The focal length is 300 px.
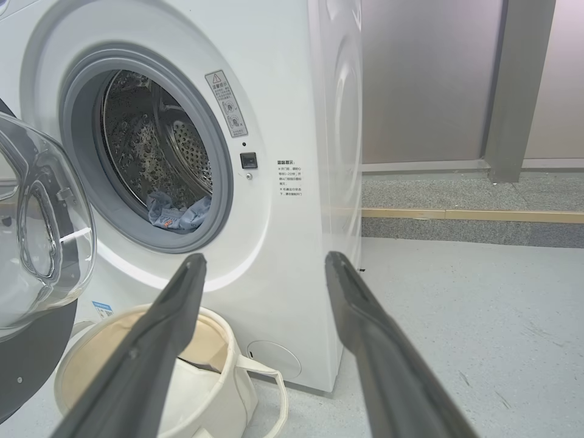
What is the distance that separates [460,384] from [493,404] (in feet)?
0.190

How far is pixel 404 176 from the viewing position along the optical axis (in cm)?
121.2

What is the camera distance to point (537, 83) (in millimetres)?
962

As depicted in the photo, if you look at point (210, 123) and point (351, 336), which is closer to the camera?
point (351, 336)

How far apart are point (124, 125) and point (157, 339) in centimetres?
62.3

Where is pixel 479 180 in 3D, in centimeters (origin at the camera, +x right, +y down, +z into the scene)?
(66.8, -13.7, 112.0)

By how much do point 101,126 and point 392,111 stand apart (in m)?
0.989

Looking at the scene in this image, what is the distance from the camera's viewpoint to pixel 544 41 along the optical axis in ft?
2.968

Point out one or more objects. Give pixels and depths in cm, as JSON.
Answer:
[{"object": "dark grey riser", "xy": [486, 230], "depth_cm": 98.1}, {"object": "grey post", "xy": [510, 91], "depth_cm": 98.8}, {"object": "speckled grey ledge", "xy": [456, 191], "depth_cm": 107.8}, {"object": "pale grey speckled floor", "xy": [517, 317], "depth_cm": 73.1}]

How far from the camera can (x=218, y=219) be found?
472mm

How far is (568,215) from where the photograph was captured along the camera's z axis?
2.939ft

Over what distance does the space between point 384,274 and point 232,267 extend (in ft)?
1.829

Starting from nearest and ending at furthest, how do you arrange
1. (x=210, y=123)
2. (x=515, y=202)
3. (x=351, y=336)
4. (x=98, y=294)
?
(x=351, y=336) < (x=210, y=123) < (x=98, y=294) < (x=515, y=202)

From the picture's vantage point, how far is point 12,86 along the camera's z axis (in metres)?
0.441

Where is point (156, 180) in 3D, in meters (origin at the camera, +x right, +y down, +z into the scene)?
(-0.301, -0.085, 0.635)

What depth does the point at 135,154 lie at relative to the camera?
0.600 meters

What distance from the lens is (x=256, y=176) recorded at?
0.415 metres

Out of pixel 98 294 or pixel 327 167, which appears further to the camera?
pixel 98 294
